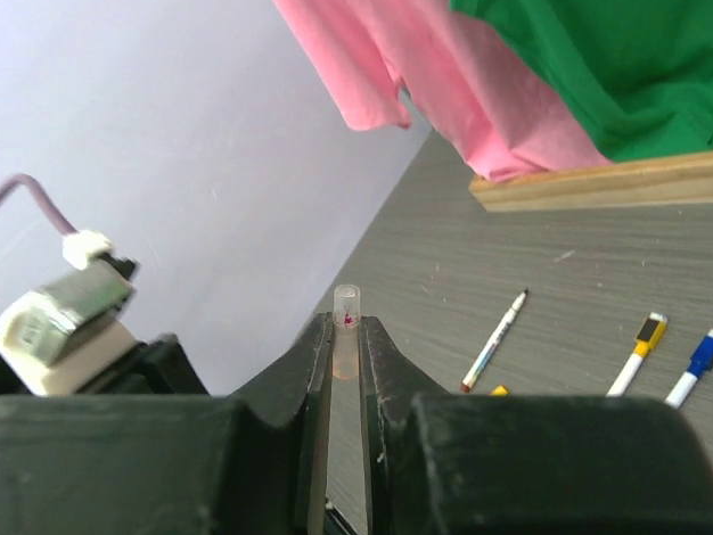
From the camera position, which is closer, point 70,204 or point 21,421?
point 21,421

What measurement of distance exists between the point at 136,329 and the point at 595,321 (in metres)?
0.664

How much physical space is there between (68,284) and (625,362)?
415 millimetres

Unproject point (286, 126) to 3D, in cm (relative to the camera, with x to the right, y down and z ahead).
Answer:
(-12.8, -25.7, 81.8)

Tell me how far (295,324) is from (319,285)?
9.1 cm

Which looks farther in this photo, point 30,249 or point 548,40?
point 30,249

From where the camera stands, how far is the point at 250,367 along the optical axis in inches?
32.83

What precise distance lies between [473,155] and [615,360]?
0.294 meters

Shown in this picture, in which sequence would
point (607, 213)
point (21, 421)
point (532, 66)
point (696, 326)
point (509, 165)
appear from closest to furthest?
point (21, 421) → point (696, 326) → point (532, 66) → point (607, 213) → point (509, 165)

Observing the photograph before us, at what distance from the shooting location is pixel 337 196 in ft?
2.907

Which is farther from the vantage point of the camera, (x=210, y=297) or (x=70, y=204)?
(x=210, y=297)

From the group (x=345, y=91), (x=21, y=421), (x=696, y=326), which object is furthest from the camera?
(x=345, y=91)

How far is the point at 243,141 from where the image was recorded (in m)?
0.780

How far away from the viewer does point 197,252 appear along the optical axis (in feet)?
2.501

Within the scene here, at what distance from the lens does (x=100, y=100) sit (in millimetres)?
665

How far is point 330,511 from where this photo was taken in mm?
517

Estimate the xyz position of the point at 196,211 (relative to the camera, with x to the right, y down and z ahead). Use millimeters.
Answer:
(-271, -95, 754)

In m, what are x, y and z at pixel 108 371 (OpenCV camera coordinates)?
(-0.133, 0.056, 0.237)

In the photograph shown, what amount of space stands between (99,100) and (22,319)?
1.924 ft

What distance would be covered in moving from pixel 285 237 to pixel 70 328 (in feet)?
2.125

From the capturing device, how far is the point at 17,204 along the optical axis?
632 millimetres

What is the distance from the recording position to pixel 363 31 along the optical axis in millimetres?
451

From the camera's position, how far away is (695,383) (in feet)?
1.106
